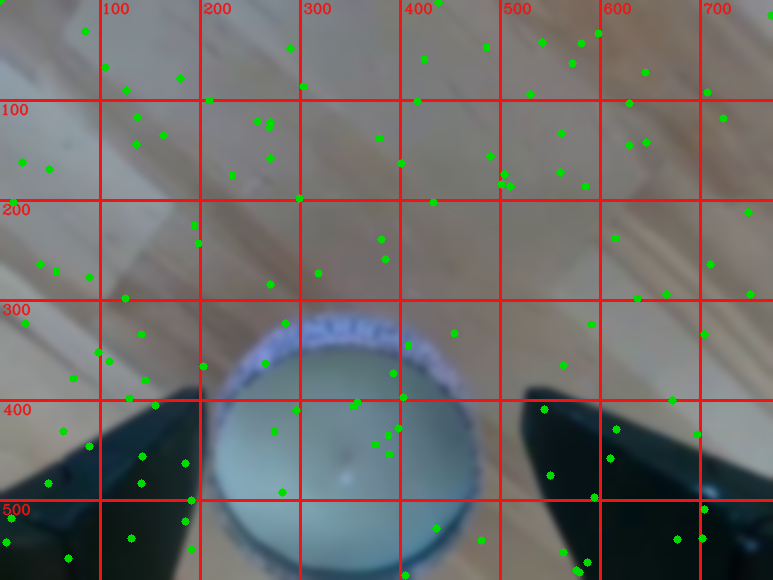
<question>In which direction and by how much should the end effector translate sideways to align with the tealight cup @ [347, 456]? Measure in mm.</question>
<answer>6 mm to the left to line up with the tealight cup @ [347, 456].</answer>
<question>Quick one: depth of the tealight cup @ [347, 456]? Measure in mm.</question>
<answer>It's 110 mm away.</answer>
